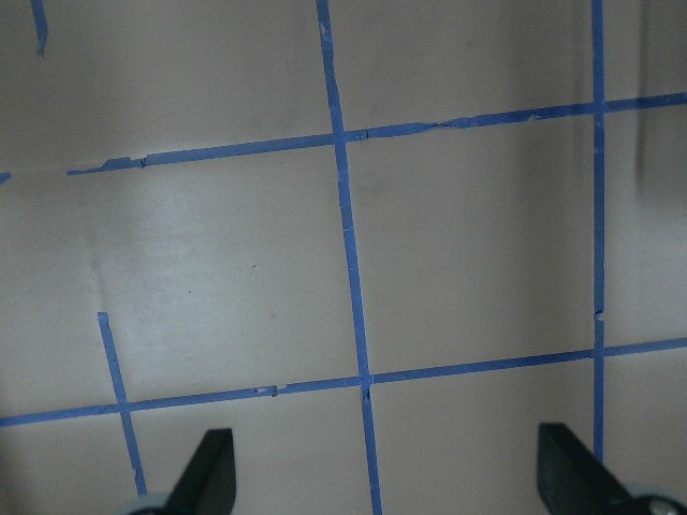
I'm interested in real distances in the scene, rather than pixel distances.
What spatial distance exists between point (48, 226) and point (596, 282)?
52.9 centimetres

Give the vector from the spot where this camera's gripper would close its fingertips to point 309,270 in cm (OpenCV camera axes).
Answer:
(-4.9, -4.4, 32.0)

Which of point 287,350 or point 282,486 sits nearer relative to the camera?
point 287,350

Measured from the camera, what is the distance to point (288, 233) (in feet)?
1.548

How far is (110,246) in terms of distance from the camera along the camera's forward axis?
46.9 centimetres

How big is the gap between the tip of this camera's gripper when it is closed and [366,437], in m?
0.383

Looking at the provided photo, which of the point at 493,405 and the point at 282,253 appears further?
the point at 493,405

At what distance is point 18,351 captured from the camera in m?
0.488

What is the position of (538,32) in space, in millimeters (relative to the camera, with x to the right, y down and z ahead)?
(168, -197, 440)

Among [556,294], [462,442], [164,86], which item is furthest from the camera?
[462,442]

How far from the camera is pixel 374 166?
0.461 meters

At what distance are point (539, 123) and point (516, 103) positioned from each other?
0.094ft

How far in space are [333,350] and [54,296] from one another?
27.5 cm

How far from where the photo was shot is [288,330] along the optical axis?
0.492 m

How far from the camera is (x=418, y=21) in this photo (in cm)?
43.5

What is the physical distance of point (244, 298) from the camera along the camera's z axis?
484 millimetres

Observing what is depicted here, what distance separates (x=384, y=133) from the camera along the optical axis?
454 mm

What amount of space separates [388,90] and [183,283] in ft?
0.869

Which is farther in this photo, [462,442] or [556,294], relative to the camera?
[462,442]

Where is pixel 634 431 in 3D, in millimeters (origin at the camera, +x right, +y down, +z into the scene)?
(305, 190, 528)

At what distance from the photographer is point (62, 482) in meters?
0.520

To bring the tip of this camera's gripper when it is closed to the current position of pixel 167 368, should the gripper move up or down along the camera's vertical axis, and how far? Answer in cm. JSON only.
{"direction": "down", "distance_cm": 5.4}

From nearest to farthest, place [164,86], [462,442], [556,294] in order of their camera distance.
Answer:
[164,86], [556,294], [462,442]

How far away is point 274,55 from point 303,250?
0.178 m

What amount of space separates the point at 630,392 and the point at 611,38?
0.352m

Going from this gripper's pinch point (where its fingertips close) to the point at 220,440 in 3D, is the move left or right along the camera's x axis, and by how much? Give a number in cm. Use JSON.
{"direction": "left", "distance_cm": 4.6}

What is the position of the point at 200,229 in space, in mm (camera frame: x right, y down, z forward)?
(-141, -24, 468)
